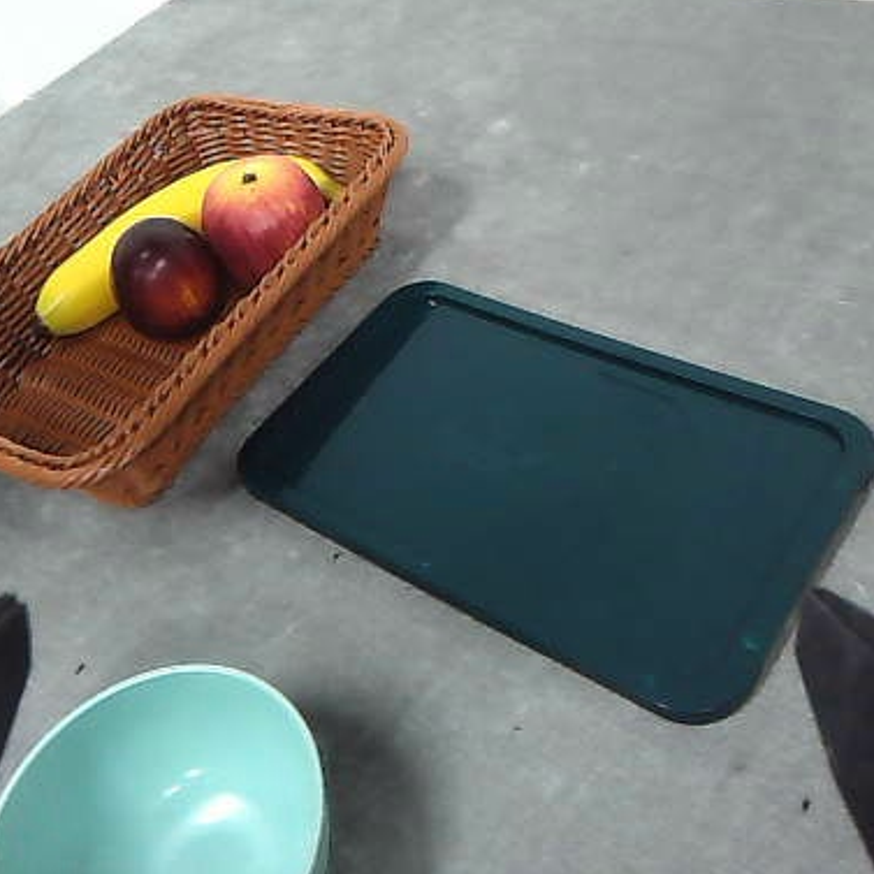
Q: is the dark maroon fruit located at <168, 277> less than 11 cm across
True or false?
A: True.
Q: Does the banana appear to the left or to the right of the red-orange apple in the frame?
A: Left.
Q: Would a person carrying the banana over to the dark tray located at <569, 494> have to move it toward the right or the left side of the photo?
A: Right.
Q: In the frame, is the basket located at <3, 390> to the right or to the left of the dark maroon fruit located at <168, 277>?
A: Left.
